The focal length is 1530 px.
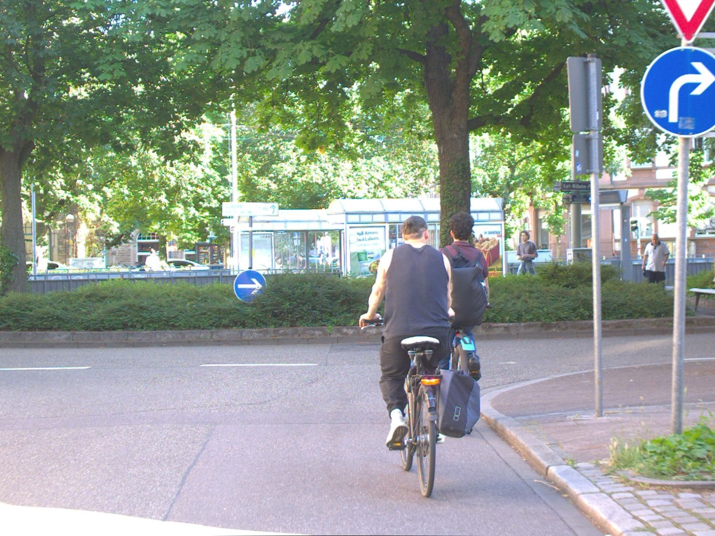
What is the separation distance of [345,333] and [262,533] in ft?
58.6

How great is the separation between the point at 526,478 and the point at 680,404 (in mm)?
3940

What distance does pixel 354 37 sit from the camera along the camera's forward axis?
94.3 feet

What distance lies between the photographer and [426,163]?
67.3 m

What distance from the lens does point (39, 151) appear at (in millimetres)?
30632

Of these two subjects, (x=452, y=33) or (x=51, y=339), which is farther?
(x=452, y=33)

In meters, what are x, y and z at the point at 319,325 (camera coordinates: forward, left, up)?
(26.51, 0.65, -1.00)

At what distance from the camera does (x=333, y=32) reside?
27764 mm

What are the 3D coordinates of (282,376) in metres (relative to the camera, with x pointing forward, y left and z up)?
(18.00, 0.88, -1.27)

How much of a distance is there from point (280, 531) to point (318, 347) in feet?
50.9

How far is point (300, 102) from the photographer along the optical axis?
33.1 meters

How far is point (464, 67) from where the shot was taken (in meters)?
27.8

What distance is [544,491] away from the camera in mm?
9816

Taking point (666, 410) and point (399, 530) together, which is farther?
point (666, 410)

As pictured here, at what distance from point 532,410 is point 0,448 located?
194 inches

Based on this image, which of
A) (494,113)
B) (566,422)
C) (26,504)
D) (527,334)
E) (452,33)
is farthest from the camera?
(494,113)

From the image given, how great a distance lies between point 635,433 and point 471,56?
1639 cm

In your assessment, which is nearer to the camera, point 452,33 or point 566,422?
point 566,422

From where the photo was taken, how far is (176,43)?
31.0 m

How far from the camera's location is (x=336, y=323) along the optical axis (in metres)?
26.5

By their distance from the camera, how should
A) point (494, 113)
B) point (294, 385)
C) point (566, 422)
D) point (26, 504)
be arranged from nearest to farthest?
point (26, 504)
point (566, 422)
point (294, 385)
point (494, 113)

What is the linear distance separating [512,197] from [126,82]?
2735cm

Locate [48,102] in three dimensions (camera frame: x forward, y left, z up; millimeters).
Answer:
(30130, 6109, 3255)
